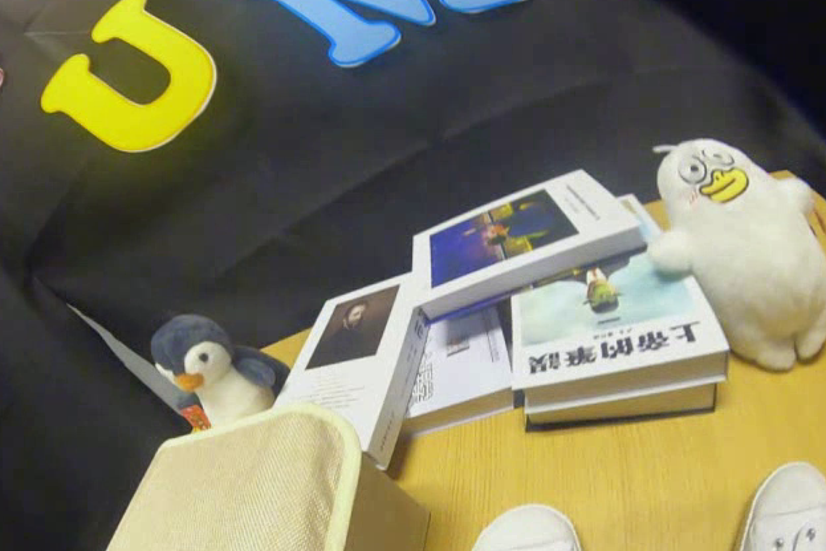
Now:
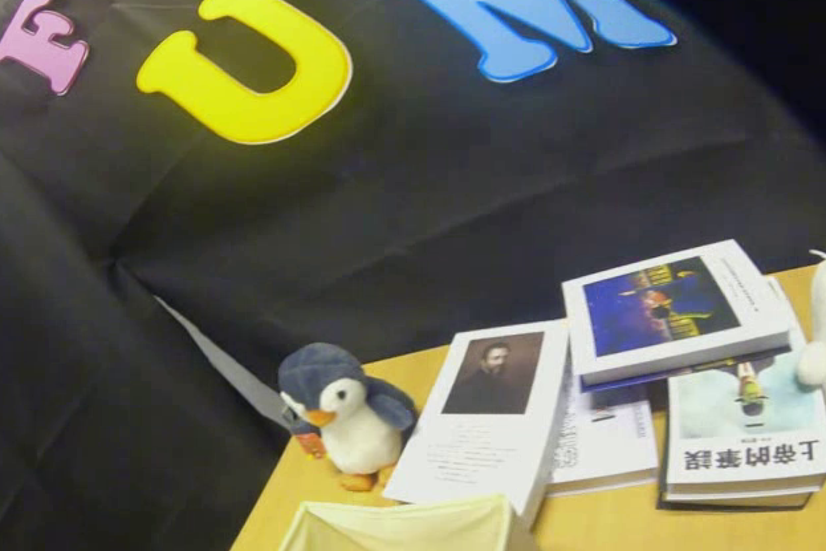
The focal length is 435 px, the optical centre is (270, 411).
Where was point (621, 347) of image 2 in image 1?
[456, 275]
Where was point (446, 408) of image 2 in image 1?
[309, 364]
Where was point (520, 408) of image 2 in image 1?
[372, 350]
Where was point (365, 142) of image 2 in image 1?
[232, 139]
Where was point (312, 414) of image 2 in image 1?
[181, 379]
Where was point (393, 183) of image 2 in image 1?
[260, 174]
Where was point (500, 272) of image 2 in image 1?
[367, 246]
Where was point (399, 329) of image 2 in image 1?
[283, 310]
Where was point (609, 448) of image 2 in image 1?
[463, 375]
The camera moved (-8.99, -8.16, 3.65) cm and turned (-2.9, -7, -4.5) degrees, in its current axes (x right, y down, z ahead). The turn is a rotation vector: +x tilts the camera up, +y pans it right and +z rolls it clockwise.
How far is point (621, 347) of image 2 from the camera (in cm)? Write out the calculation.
Match in image 1: (456, 275)
Lens distortion: too large to triangulate
Estimated depth ≈ 31.0 cm
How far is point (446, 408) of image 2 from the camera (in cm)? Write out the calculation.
Match in image 1: (309, 364)
Lens distortion: too large to triangulate
Estimated depth ≈ 48.6 cm
